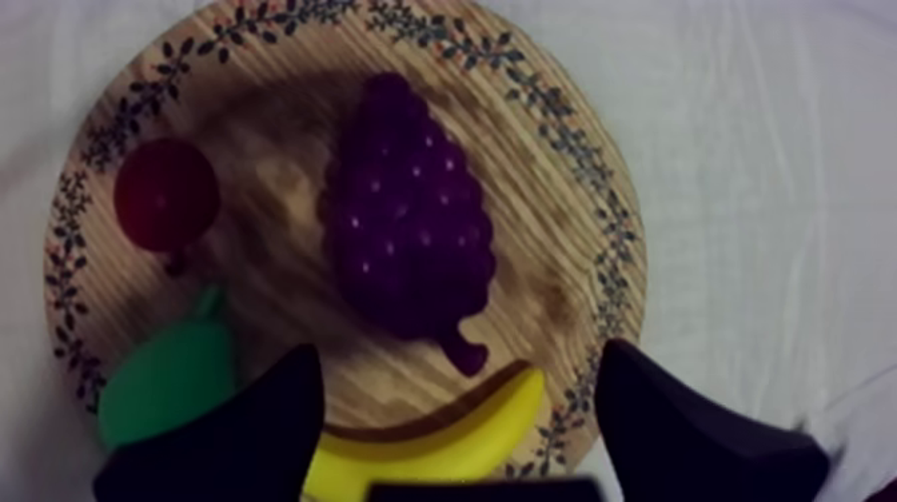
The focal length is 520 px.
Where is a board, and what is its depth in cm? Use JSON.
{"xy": [567, 267], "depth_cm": 27.2}
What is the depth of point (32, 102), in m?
0.204
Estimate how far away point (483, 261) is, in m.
0.222
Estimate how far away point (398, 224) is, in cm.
20.7
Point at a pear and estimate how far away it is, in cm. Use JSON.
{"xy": [167, 389], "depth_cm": 18.7}
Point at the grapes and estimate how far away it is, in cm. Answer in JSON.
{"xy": [406, 247], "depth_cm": 20.7}
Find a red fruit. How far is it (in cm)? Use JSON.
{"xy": [167, 195], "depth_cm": 18.8}
